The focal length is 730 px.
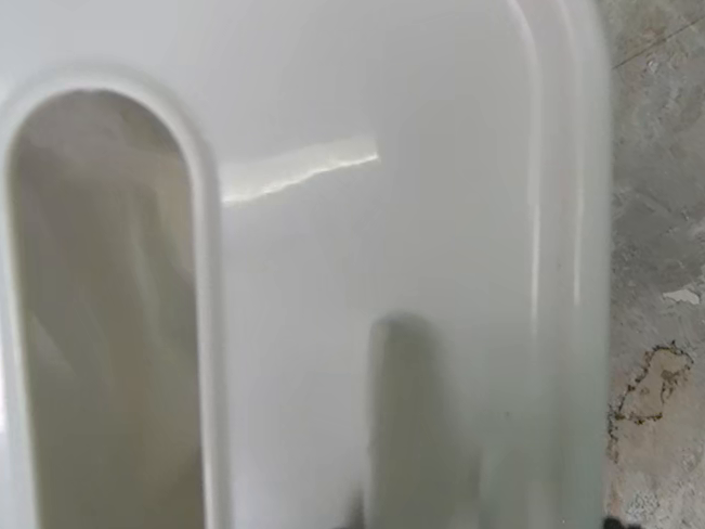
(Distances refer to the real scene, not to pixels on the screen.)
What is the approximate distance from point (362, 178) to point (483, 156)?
1.5 cm

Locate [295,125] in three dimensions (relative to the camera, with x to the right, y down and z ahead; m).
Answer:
(-0.006, -0.016, 0.088)

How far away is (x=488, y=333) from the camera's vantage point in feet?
0.294

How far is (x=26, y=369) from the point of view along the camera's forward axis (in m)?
0.103

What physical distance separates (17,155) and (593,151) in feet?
0.230

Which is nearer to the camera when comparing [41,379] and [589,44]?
[589,44]

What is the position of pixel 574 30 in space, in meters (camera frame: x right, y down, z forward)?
(0.026, -0.025, 0.079)

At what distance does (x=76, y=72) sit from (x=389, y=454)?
0.057 meters

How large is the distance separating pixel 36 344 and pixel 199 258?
0.025 metres

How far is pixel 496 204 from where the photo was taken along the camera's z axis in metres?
0.086

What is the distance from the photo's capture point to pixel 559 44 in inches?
3.15

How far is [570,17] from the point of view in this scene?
7.9cm

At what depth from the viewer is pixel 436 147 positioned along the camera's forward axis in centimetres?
8.6

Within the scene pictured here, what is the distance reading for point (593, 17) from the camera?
7.9 centimetres

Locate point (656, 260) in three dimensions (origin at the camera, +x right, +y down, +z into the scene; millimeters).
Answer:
(99, -1, 225)

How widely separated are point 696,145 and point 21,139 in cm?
19.0

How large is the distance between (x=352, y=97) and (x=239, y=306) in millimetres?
28

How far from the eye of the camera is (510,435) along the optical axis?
0.091 metres

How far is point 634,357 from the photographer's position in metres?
0.234
